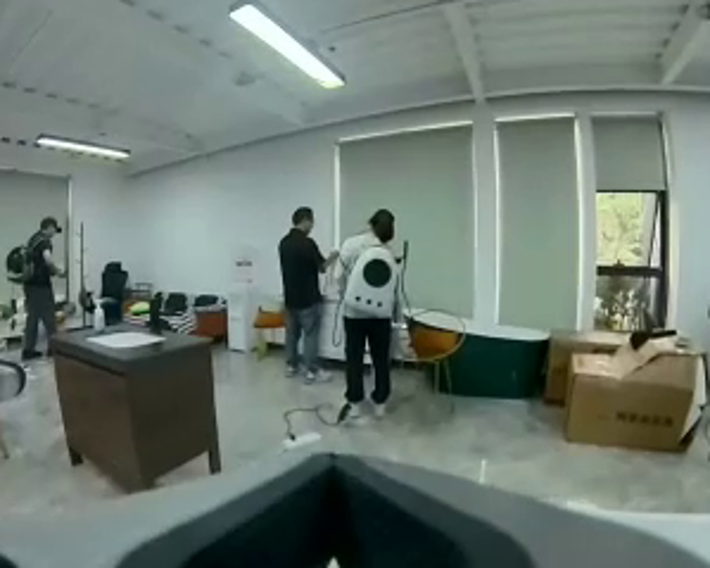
For this image, is the camera closer to the point at (74,459) or not, when compared with the point at (86,96)?
Options: No | Yes

Yes

i need the depth for the point at (421,459)
Options: 6.2ft | 4.1ft

6.2ft

Need the closer of the point at (331,46) and the point at (381,191) to the camera.
Options: the point at (381,191) | the point at (331,46)

the point at (331,46)

How far off is the point at (635,398) from whoever took this picture?
Options: 17.9ft | 5.7ft | 10.1ft | 3.2ft

5.7ft

